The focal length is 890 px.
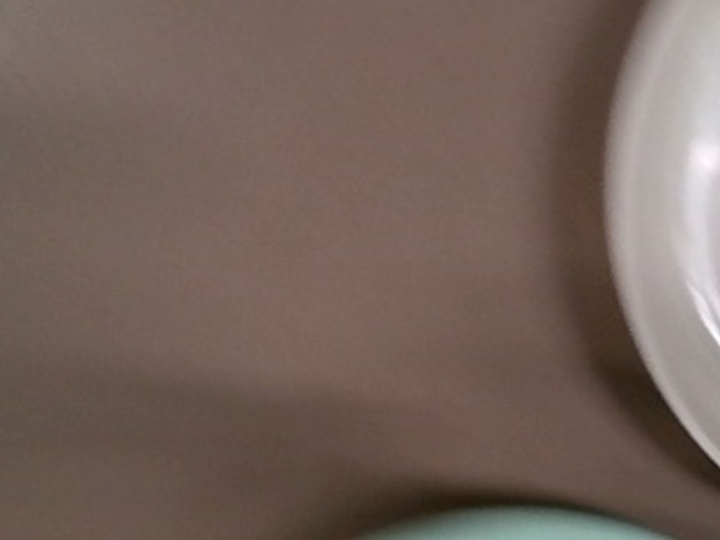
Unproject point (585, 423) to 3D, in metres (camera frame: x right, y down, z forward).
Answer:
(0.062, 0.043, 0.242)

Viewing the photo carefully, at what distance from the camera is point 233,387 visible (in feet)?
0.800

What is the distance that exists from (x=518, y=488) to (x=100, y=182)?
0.456 feet

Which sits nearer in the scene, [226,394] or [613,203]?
[613,203]

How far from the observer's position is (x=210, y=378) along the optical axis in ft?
0.799

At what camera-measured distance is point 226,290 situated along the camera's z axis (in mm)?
240

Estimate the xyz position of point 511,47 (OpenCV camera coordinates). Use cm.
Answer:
(4.0, -5.9, 23.0)

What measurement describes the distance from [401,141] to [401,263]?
32mm

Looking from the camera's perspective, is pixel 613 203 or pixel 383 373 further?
pixel 383 373

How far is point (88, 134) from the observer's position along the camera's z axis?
0.236 meters

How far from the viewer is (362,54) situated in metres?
0.231

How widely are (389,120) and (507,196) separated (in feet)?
0.121

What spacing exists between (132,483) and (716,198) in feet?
0.571

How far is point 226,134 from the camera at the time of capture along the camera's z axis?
23.5 cm

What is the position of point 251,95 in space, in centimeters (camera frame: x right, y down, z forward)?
(-2.7, -4.5, 23.4)

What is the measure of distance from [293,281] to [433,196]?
4.3cm

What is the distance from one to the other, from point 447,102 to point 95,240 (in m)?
0.099

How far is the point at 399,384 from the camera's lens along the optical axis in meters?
0.242

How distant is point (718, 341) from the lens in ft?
0.746

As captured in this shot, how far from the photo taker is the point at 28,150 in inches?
9.33
